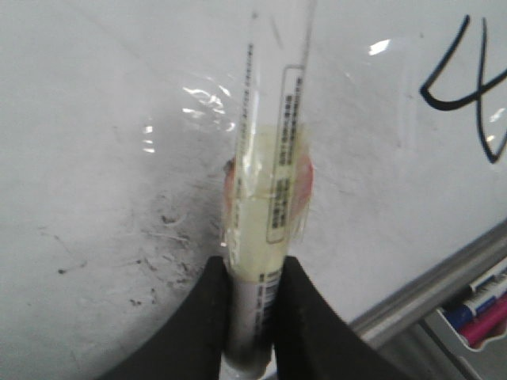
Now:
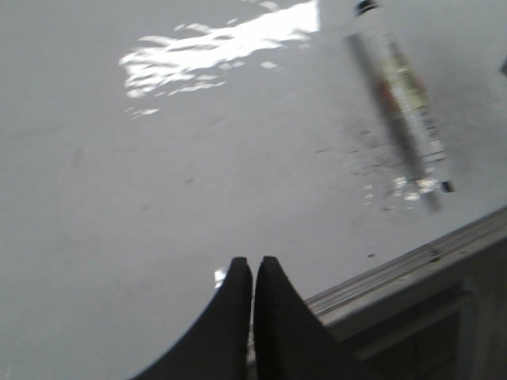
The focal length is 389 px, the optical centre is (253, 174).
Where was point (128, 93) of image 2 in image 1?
out of view
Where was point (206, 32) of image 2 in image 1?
out of view
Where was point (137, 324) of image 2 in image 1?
out of view
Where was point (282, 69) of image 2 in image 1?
out of view
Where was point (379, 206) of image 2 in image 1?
hidden
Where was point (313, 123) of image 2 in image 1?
[47, 217]
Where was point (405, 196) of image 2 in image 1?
hidden
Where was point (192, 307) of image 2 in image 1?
out of view
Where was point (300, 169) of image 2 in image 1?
[11, 314]
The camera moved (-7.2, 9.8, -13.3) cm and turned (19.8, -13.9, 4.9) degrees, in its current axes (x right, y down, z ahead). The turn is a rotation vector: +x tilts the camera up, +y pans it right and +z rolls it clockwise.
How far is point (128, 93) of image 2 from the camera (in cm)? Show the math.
Match in image 1: out of view, so can't triangulate
Estimated depth ≈ 23.9 cm
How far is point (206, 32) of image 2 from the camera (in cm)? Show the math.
Match in image 1: out of view, so can't triangulate
Estimated depth ≈ 25.9 cm
